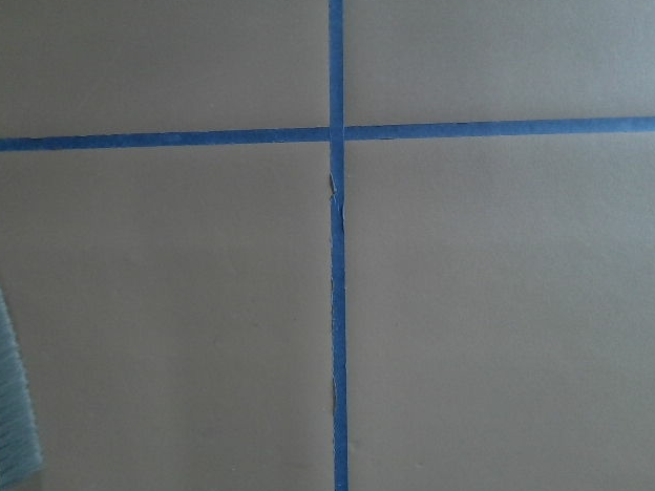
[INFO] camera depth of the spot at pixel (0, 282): 0.372 m.
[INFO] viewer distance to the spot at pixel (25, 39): 0.364 m.
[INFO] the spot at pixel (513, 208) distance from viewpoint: 0.350 m.
